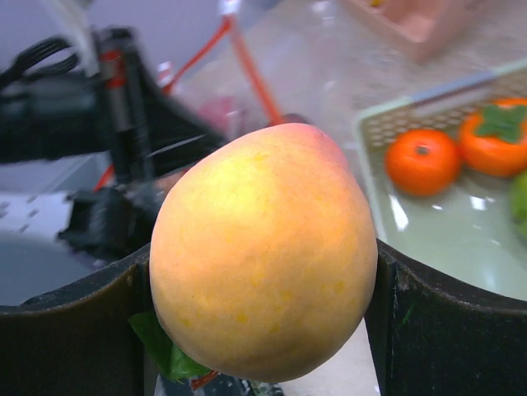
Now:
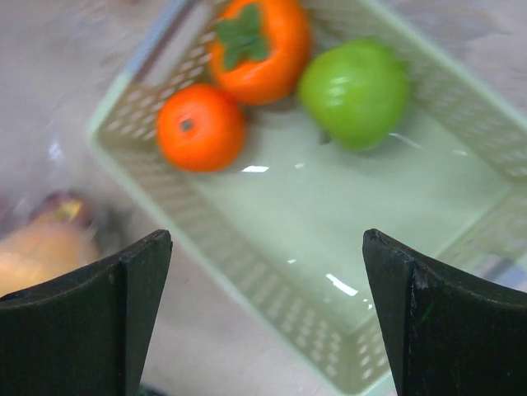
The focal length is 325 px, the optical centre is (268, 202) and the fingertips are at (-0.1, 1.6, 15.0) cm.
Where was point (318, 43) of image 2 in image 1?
out of view
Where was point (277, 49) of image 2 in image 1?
[525, 142]
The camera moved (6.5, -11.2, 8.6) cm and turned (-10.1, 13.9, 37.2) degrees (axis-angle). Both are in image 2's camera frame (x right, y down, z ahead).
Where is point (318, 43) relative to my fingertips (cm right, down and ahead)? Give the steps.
In image 1: out of view, so can't triangulate
Depth by eye: about 28.3 cm
Right of the camera: about 4.3 cm
Down from the camera: about -14.0 cm
From the fingertips = (right, down, depth) - fingertips = (4.3, -14.0, 28.3) - (-0.1, 1.6, 15.0) = (4.4, -15.6, 13.3) cm
If I closed now, would that point be between the fingertips? no
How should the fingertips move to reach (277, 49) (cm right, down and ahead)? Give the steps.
In image 1: (525, 142)
Lens distortion: small
Corrected for the turn = (525, 142) rotated by (10.1, -13.9, -37.2) degrees = (338, -21)
Parallax in y = -21 - 49 = -70 px
Pixels from centre = -21 - 202 = -223 px
Depth = (focal length * move down - pixels from centre * move ahead) / parallax = (325 * (-11.2) - (-223) * 8.6) / (-70) = (-3640 - (-1917.8)) / (-70) = -1722.2 / (-70) = 24.6 cm
Right of the camera = (x - centre x) * depth / focal length = (277 - 268) * 24.6 / 325 = 0.7 cm
Down from the camera = (y - centre y) * depth / focal length = (49 - 202) * 24.6 / 325 = -11.6 cm
From the fingertips = (right, down, depth) - fingertips = (0.7, -11.6, 24.6) - (-0.1, 1.6, 15.0) = (0.8, -13.2, 9.6) cm
If I closed now, would that point be between the fingertips? no
